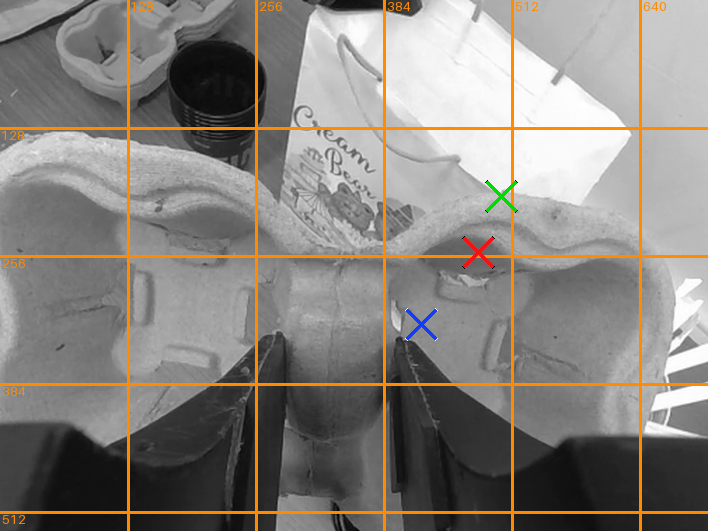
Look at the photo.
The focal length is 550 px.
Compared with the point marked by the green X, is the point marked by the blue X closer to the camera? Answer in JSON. {"value": false}
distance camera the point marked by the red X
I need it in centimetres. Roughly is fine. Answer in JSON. {"value_cm": 16}
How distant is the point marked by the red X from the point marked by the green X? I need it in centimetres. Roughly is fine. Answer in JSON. {"value_cm": 2}
